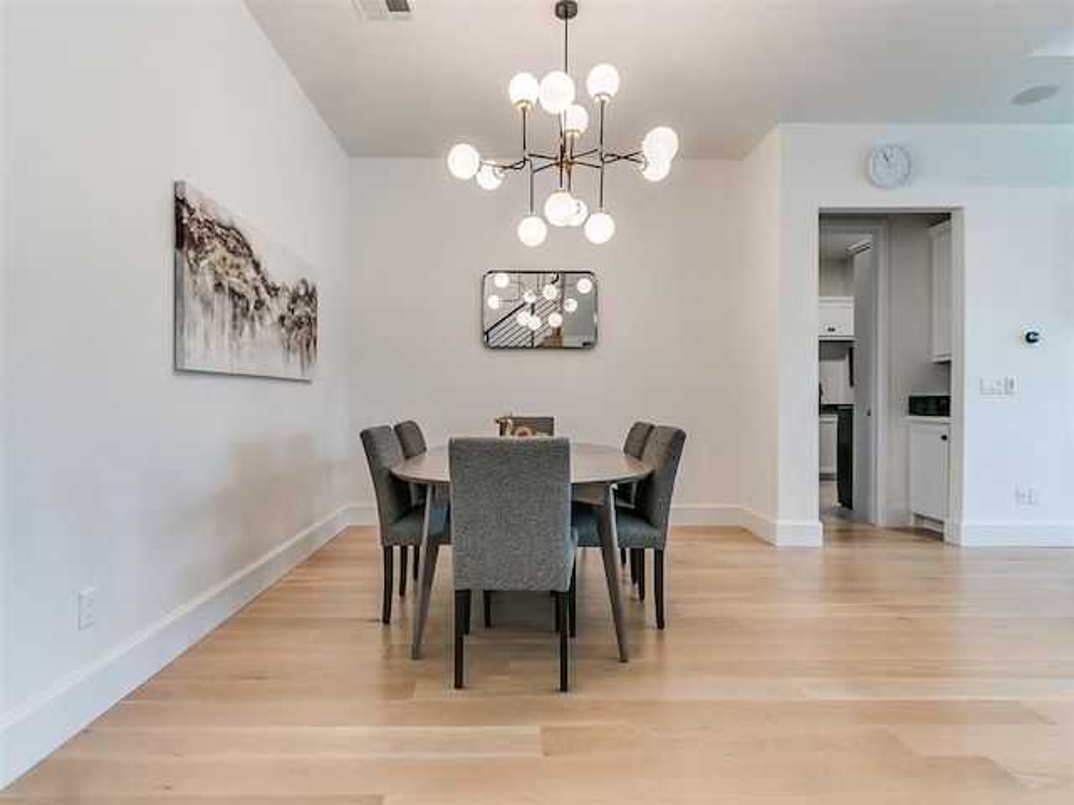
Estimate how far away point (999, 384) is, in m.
3.98
